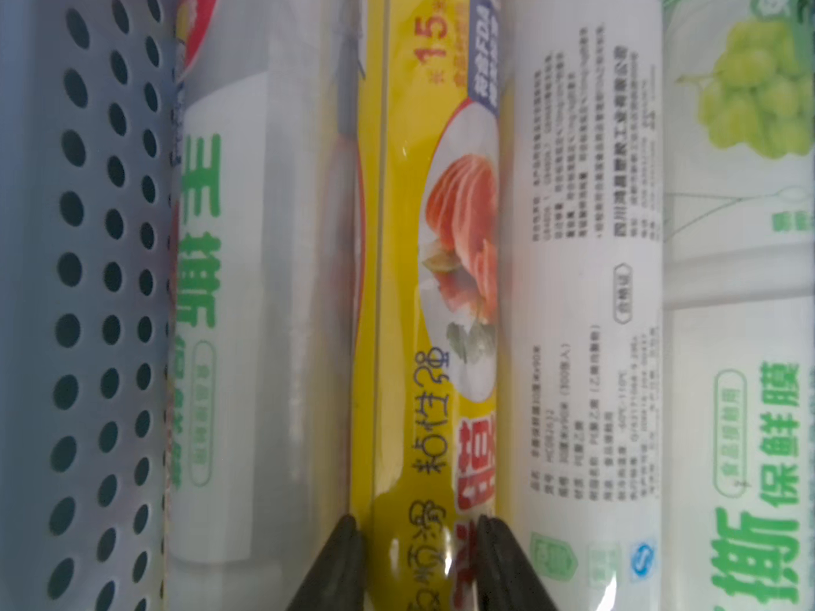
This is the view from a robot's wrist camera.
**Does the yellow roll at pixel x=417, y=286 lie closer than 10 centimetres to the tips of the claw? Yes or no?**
Yes.

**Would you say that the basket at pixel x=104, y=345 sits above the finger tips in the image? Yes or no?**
Yes.

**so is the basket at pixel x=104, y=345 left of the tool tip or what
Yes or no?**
Yes.

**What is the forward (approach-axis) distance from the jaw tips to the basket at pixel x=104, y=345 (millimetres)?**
About 36 millimetres.

